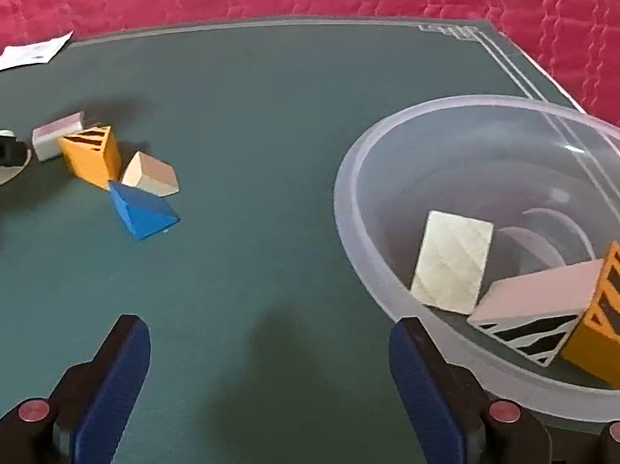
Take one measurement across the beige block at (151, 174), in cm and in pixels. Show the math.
Actual size ≈ 3.4 cm
Opposite edges: (127, 166), (178, 183)
Size in the image = sqrt((178 - 127)^2 + (183 - 166)^2) = 54 px
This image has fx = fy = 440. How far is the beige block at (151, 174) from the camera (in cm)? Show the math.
Depth = focal length * actual size / size in the image = 440 * 3.4 / 54 = 27.7 cm
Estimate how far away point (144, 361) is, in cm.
10.6
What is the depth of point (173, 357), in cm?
17.3
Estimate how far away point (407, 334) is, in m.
0.10
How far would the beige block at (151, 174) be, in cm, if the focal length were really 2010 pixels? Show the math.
Depth = focal length * actual size / size in the image = 2010 * 3.4 / 54 = 126.6 cm
